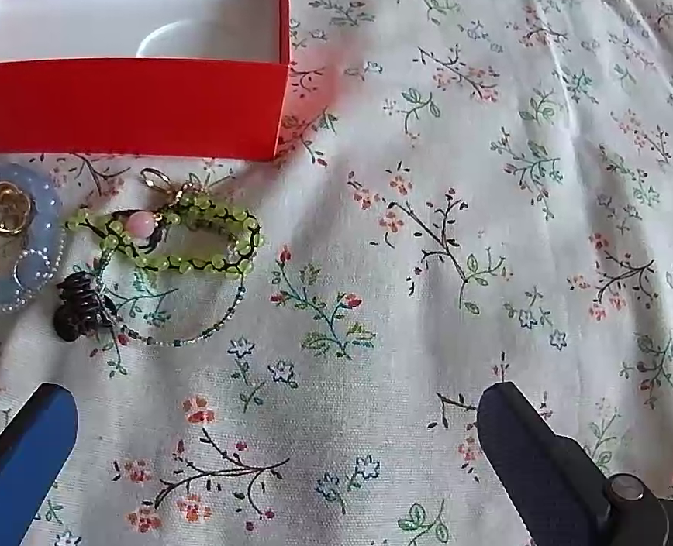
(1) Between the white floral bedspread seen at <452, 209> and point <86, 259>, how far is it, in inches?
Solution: Roughly 6.4 inches.
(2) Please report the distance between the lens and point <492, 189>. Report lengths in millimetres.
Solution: Roughly 227 millimetres from the viewpoint.
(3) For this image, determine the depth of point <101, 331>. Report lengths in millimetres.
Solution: 166 millimetres or so.
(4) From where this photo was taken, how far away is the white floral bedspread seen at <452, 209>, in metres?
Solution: That's 0.216 metres.
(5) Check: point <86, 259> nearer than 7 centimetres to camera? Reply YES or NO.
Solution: NO
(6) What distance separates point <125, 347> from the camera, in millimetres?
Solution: About 166 millimetres from the camera.
